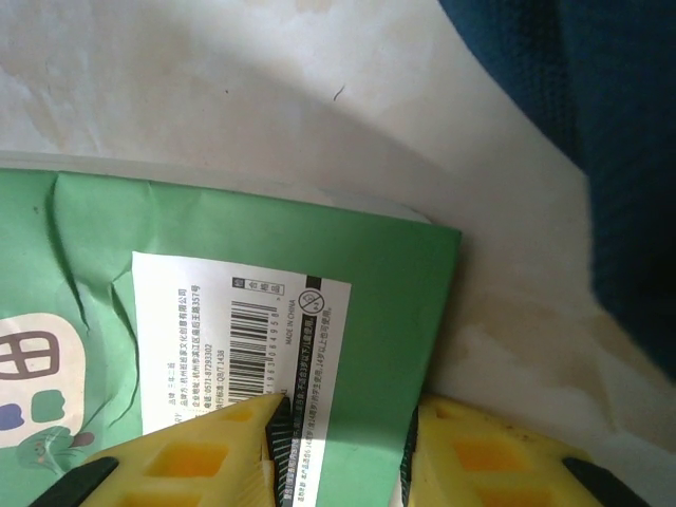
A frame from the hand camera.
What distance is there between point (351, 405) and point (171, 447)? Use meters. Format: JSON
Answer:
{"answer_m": 0.033}
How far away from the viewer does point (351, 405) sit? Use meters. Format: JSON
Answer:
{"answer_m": 0.082}
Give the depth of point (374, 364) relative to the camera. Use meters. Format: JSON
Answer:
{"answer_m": 0.078}
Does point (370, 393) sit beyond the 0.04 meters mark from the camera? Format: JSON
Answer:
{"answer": true}
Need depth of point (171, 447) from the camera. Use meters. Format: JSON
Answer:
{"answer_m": 0.069}
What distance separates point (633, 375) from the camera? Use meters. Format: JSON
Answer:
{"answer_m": 0.065}
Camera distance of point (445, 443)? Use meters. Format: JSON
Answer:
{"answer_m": 0.068}
